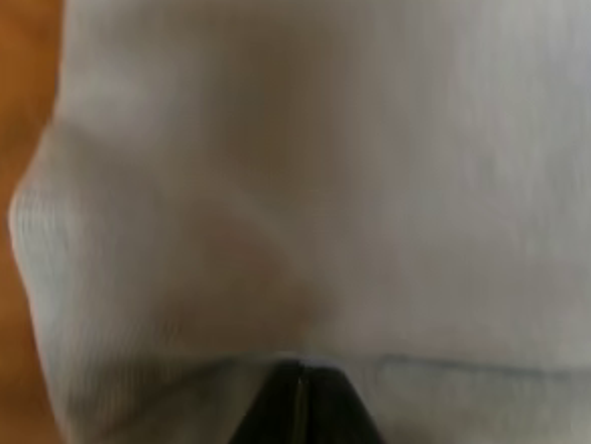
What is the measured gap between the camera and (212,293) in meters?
0.104

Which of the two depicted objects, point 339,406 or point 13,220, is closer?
point 339,406

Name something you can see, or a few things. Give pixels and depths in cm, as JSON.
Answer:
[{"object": "T-shirt", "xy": [515, 85], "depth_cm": 9.5}]

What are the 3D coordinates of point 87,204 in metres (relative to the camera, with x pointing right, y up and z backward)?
(-0.032, 0.003, -0.102)

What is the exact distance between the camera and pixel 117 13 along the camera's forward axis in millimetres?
96

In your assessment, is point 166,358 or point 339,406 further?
point 166,358

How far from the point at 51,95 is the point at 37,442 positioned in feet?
0.180

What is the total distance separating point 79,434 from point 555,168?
3.35 inches

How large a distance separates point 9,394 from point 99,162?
1.57 inches

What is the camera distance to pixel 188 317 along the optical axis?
10.5 centimetres

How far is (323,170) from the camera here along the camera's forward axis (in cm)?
9.8

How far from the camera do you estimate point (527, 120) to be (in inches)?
3.77

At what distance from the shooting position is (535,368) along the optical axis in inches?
4.00

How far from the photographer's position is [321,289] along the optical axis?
10.1 centimetres

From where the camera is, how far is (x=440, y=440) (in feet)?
0.346

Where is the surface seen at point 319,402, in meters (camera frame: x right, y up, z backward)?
(0.003, -0.022, -0.082)

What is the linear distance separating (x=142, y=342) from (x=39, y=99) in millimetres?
41
